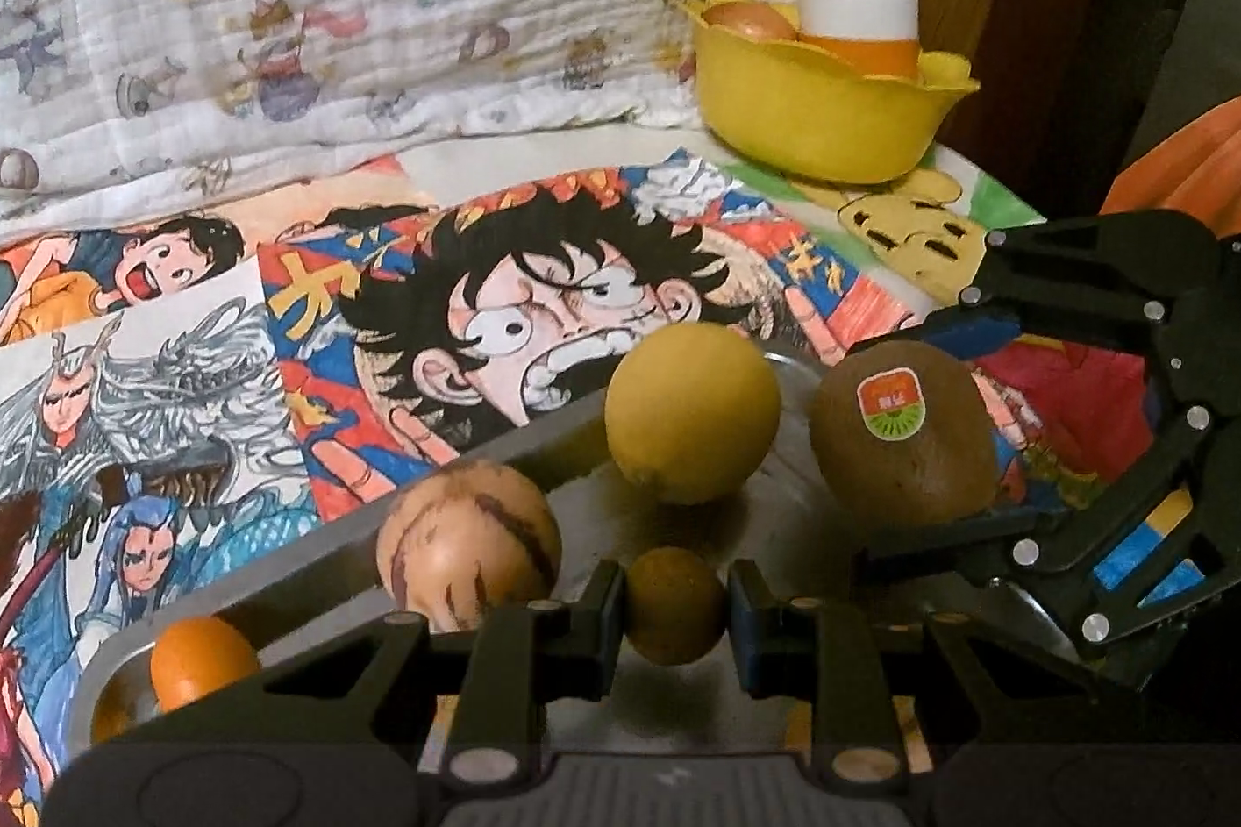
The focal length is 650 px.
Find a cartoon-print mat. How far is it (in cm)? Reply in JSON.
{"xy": [495, 302], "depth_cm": 27.5}
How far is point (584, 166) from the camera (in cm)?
38.7
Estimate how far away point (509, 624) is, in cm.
9.8
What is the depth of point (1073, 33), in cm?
46.3
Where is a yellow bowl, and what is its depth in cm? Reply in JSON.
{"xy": [823, 101], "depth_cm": 34.6}
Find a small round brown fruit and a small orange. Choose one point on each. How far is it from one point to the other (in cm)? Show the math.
Small round brown fruit: pixel (674, 640), depth ≈ 14.5 cm
Small orange: pixel (203, 662), depth ≈ 12.3 cm
Offset across the image ≈ 11.9 cm
Depth offset = 14.5 - 12.3 = 2.2 cm
Straight-line distance = √(offset across the image² + depth offset²) = √(11.9² + 2.2²) = 12.1 cm
